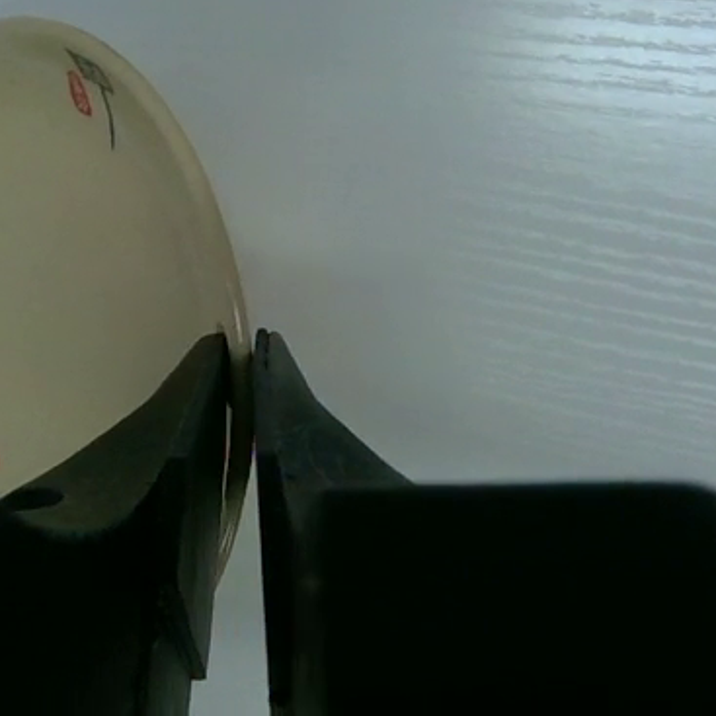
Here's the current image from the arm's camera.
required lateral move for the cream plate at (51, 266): left
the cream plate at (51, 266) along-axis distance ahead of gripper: 41 mm
